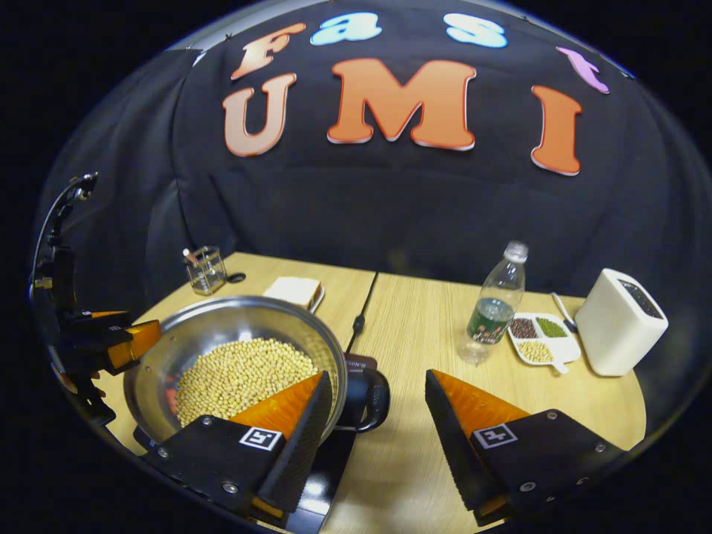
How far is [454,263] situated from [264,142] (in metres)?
0.658

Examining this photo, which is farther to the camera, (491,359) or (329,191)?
(329,191)

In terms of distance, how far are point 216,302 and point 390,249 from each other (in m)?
0.480

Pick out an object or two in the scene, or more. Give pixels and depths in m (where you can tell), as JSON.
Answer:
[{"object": "bottle", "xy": [497, 304], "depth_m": 0.293}, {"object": "white box", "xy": [619, 322]}, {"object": "pot", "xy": [233, 348]}, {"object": "dark cooktop", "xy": [326, 475]}, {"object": "bean dish", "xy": [541, 337], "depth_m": 0.338}]

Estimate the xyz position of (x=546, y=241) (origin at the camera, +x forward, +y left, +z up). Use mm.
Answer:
(521, -541, 89)

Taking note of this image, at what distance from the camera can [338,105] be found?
1.488 ft

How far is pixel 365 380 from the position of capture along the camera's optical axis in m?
0.265

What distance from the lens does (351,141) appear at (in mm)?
503

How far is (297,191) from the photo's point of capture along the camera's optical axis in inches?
23.68

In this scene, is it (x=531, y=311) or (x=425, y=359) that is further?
(x=531, y=311)

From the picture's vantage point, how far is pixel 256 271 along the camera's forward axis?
0.616 metres

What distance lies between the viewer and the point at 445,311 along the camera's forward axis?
463 millimetres

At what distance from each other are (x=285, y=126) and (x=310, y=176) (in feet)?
0.586

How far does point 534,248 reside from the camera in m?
0.543

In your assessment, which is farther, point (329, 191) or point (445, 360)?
point (329, 191)

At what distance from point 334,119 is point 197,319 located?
0.553m

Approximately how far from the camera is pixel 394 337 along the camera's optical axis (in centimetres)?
39.4

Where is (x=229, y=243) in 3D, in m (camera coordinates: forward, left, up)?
(0.754, 0.447, 0.095)
